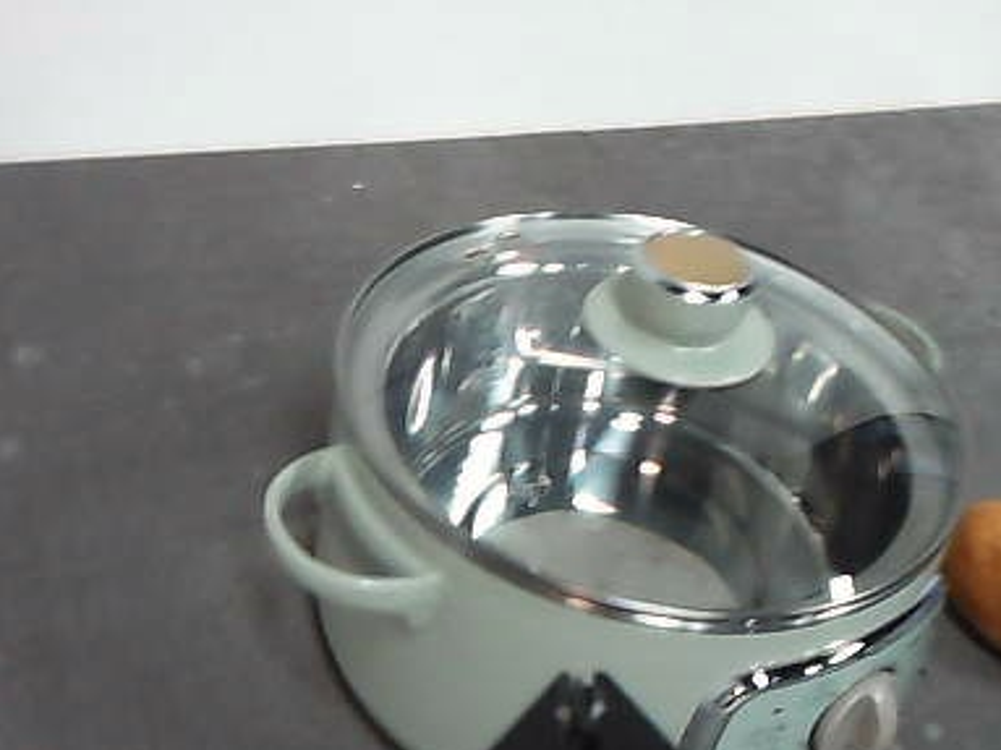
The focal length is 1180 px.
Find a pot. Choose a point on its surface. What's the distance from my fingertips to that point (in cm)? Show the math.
Where the fingertips would meet: at (580, 714), depth ≈ 13.3 cm
Pot: at (615, 510), depth ≈ 57.7 cm
Ahead = object depth - fingertip depth = 57.7 - 13.3 = 44.4 cm
Right of the fingertips ≈ 1.7 cm
Down from the fingertips ≈ -0.9 cm
Straight-line distance = √(ahead² + right² + down²) = √(44.4² + 1.7² + (-0.9)²) = 44.4 cm
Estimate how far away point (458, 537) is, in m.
0.372
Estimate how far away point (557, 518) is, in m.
0.569
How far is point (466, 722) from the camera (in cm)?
41.0
